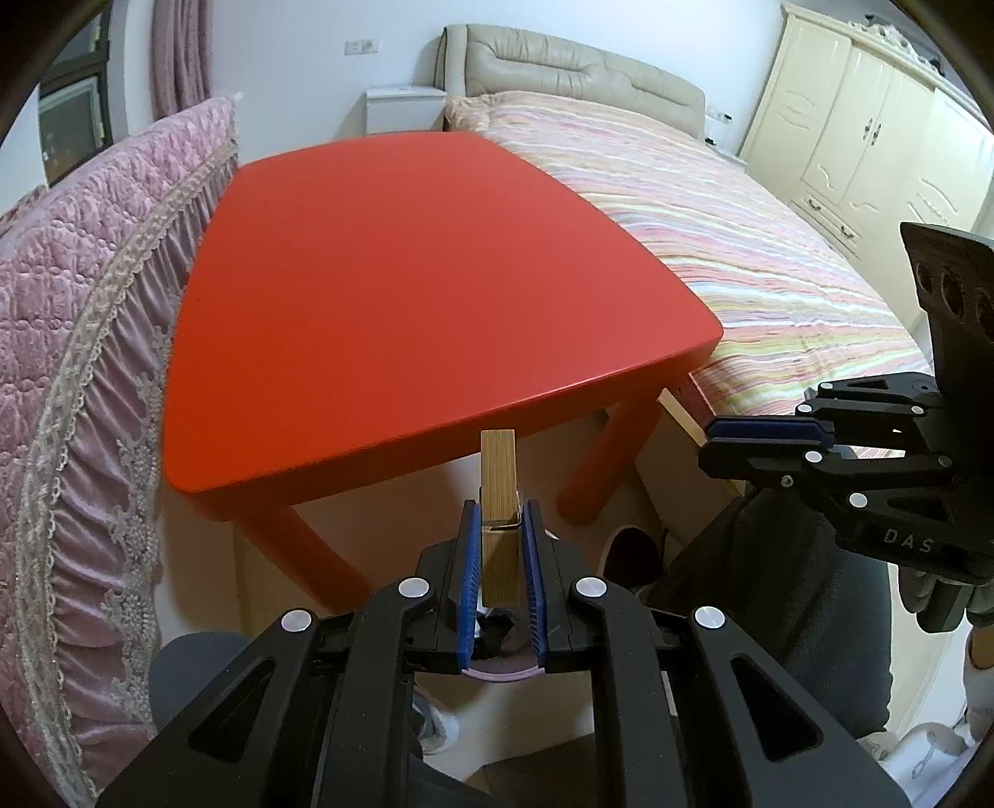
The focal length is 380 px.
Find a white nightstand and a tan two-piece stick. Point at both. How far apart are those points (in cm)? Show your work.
White nightstand: pixel (391, 107), depth ≈ 117.9 cm
Tan two-piece stick: pixel (498, 467), depth ≈ 12.9 cm
Offset across the image ≈ 143.7 cm
Depth offset = 117.9 - 12.9 = 105.0 cm
Distance = sqrt(offset across the image^2 + depth offset^2) = sqrt(143.7^2 + 105.0^2) = 178.0 cm
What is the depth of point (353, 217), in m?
0.371
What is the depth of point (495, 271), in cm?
33.4
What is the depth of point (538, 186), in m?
0.494
